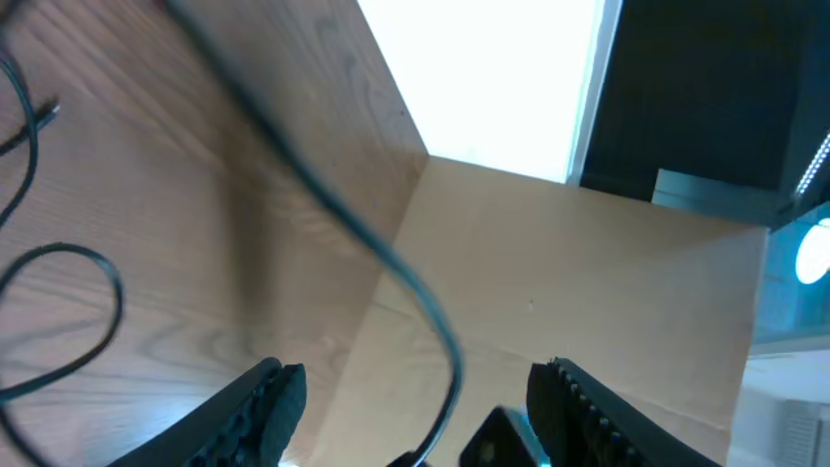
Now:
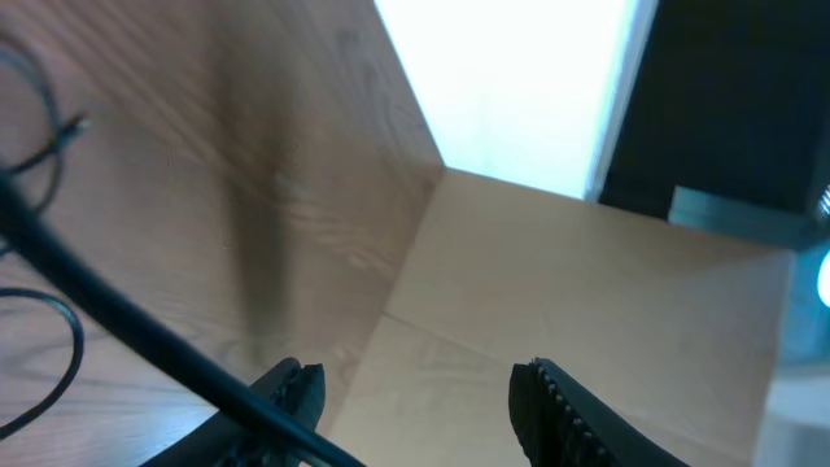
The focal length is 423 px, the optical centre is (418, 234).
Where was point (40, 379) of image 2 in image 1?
[23, 369]
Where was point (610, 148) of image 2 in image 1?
[590, 131]
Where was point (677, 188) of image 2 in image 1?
[660, 171]
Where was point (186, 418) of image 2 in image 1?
[172, 409]
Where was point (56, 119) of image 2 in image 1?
[28, 104]
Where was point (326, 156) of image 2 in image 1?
[308, 144]
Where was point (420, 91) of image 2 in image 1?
[402, 78]
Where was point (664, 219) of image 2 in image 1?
[648, 201]
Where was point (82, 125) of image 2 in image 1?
[54, 110]
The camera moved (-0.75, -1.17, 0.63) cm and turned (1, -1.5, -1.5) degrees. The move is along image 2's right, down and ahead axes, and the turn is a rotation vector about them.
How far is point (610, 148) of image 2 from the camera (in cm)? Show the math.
Match in image 1: (590, 131)
Lens distortion: small
With the camera's turn undone = (590, 131) rotated by (-1, 1.5, 1.5) degrees = (605, 142)
Shift in y = 142 − 148 = -6 px, too small to triangulate
Estimated depth ≈ 77.0 cm
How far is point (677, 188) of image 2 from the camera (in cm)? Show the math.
Match in image 1: (660, 171)
Lens distortion: small
With the camera's turn undone = (660, 171) rotated by (-1, 1.5, 1.5) degrees = (676, 184)
Shift in y = 184 − 188 = -4 px, too small to triangulate
Estimated depth ≈ 89.9 cm
